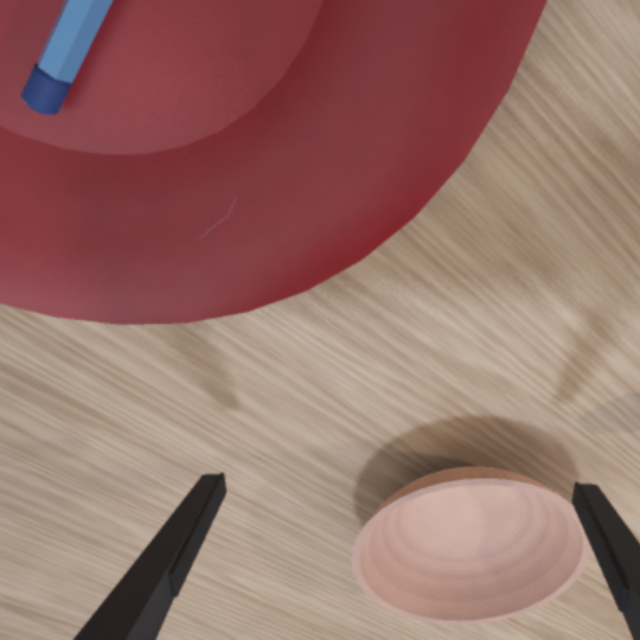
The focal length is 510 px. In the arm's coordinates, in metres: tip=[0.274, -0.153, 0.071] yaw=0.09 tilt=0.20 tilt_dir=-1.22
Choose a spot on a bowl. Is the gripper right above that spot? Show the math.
Bowl: at (469, 547)
Spot straight below the gripper: (394, 418)
Error right in the image ≈ 0.031 m
Error up in the image ≈ -0.068 m
Image right, in the arm's axes = (cos(yaw), sin(yaw)) = (cos(0.09), sin(0.09)) = (0.996, 0.090)
Image up, in the arm's axes = (-sin(yaw), cos(yaw)) = (-0.090, 0.996)
Move = error right * image right + error up * image up = 0.031 * (0.996, 0.090) + (-0.068) * (-0.090, 0.996) = (0.037, -0.065) m
Goal = tip + move = (0.274, -0.153) + (0.037, -0.065) = (0.311, -0.218) m
Distance to move = sqrt(0.037^2 + (-0.065)^2) = 0.075 m
Lined up (within 0.02 m)? 0.075 >= 0.02, so no
